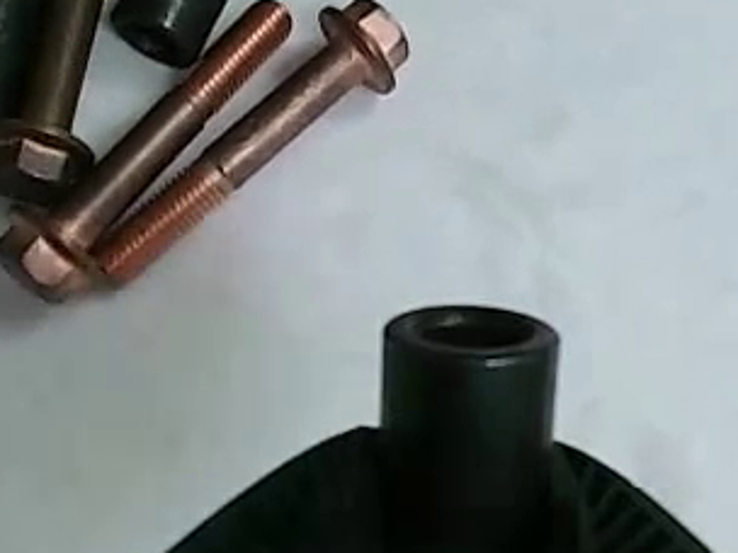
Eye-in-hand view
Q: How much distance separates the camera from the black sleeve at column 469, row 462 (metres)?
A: The black sleeve at column 469, row 462 is at a depth of 0.123 metres.
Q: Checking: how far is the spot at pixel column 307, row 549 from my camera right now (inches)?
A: From the lens, the spot at pixel column 307, row 549 is about 4.5 inches away.
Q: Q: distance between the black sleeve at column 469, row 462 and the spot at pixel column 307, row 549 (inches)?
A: The spot at pixel column 307, row 549 lies at a distance from the black sleeve at column 469, row 462 of about 0.8 inches.
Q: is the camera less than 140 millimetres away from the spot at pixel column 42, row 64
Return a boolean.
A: false
